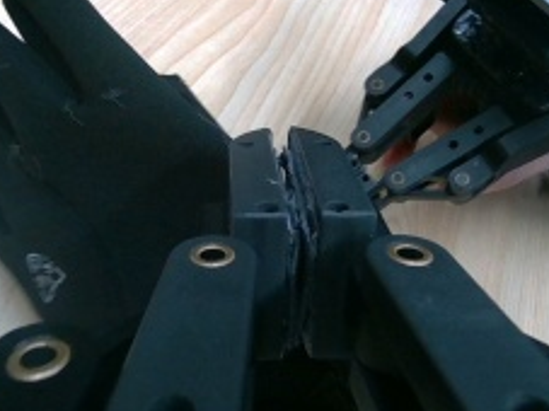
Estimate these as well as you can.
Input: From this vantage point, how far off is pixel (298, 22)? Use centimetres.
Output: 31.4 cm, roughly.
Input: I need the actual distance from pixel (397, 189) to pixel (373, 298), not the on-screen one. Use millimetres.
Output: My estimate is 126 mm.
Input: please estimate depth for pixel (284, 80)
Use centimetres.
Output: It's roughly 28.1 cm from the lens.
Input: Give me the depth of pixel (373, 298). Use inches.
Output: Somewhere near 2.9 in.
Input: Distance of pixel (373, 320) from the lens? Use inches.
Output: 3.0 in from the camera.
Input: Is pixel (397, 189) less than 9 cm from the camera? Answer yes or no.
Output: no
